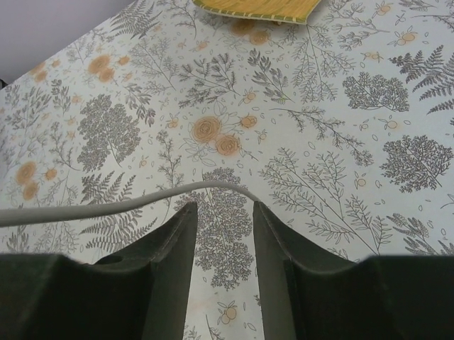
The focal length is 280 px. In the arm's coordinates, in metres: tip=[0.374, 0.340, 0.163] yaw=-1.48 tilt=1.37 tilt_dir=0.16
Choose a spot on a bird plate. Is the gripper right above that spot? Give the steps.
Bird plate: pixel (284, 10)
Spot straight below the gripper: (268, 258)
Gap right in the image ≈ 0.047 m
Gap up in the image ≈ 0.309 m
Image right, in the arm's axes = (cos(yaw), sin(yaw)) = (cos(-1.48), sin(-1.48)) = (0.091, -0.996)
Image up, in the arm's axes = (-sin(yaw), cos(yaw)) = (0.996, 0.091)
Move = gap right × image right + gap up × image up = 0.047 × (0.091, -0.996) + 0.309 × (0.996, 0.091) = (0.312, -0.019) m
New position = tip + move = (0.374, 0.340) + (0.312, -0.019) = (0.686, 0.321) m
Length of the move = √(0.312² + (-0.019)²) = 0.313 m
Lined up (within 0.02 m)? 0.313 ≥ 0.02, so no
